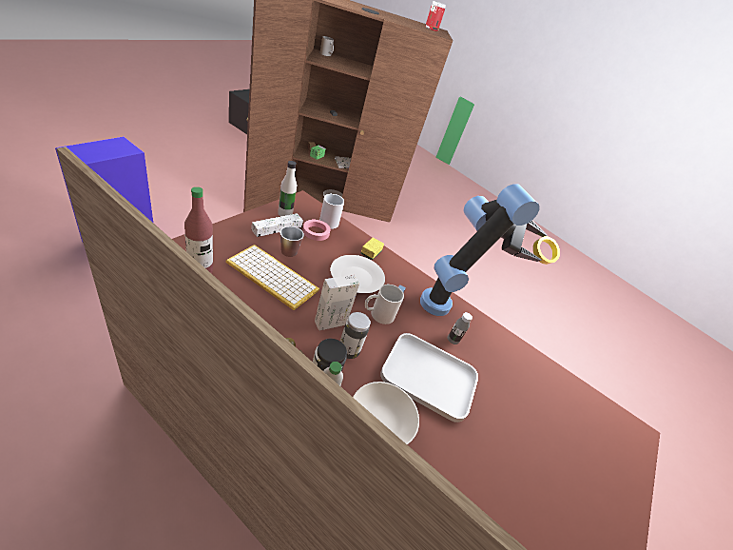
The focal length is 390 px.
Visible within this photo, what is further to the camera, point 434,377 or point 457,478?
point 434,377

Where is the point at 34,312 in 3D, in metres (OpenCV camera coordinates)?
(-1.462, 0.167, 1.732)

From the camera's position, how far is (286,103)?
236.7 cm

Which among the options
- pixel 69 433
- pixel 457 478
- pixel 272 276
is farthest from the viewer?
pixel 69 433

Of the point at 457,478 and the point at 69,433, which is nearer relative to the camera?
the point at 457,478

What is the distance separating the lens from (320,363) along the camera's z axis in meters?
1.03

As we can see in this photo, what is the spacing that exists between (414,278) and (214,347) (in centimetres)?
85.3

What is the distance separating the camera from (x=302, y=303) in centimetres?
127.3

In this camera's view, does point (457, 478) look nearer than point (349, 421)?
No

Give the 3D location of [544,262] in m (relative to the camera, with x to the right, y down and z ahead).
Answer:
(0.615, -0.043, 1.354)

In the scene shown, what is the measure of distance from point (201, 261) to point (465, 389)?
0.89m

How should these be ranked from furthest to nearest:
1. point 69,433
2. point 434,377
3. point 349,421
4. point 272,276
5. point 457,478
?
point 69,433 → point 272,276 → point 434,377 → point 457,478 → point 349,421

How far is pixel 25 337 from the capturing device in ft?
5.38

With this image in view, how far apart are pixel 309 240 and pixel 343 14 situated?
169.2 centimetres

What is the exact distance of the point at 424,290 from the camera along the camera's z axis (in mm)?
1425

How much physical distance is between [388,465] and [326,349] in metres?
0.46

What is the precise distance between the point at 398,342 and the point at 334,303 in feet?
0.86

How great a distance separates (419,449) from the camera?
100.6 cm

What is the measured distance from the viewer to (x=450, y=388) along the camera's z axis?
3.831 ft

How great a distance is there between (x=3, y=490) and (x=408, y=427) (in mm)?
1323

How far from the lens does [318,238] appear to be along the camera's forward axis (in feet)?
5.03

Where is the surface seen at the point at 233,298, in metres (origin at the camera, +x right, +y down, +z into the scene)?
(-0.248, 0.044, 0.730)

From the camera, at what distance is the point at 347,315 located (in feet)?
4.01
